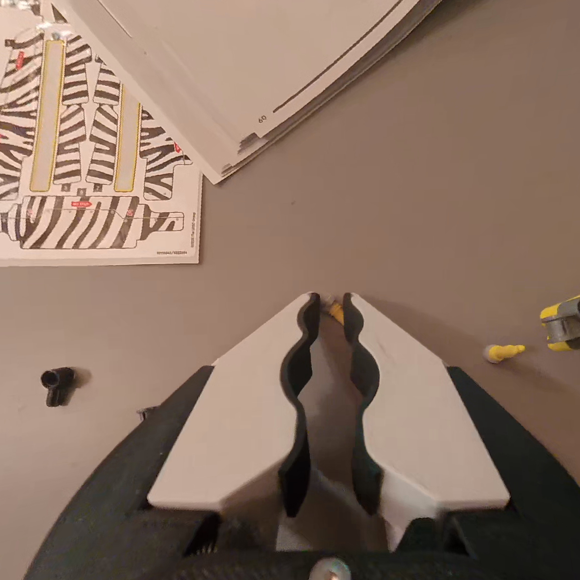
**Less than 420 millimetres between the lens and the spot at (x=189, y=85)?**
Yes

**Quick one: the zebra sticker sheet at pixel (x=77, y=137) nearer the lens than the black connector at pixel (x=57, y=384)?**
No

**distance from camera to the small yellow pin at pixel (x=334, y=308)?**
About 152 millimetres

